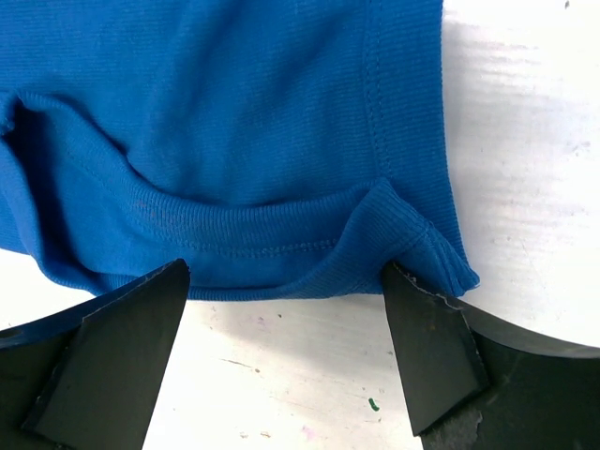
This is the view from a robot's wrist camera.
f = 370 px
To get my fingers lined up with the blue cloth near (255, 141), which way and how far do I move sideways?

Probably 0.011 m to the left.

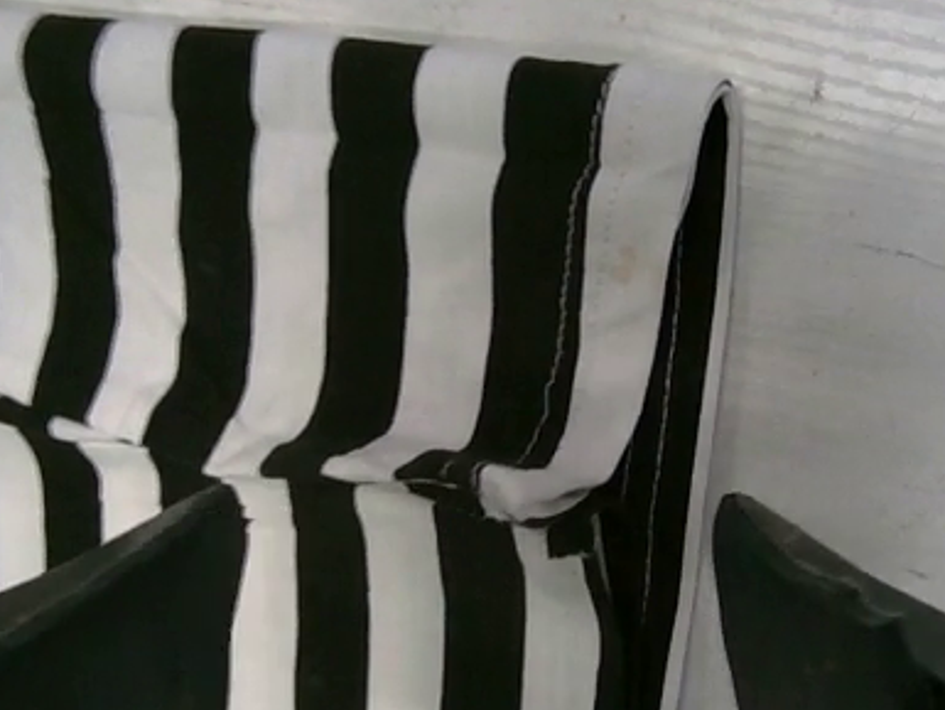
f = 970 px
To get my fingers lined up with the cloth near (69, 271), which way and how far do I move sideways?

Probably 0.103 m to the left.

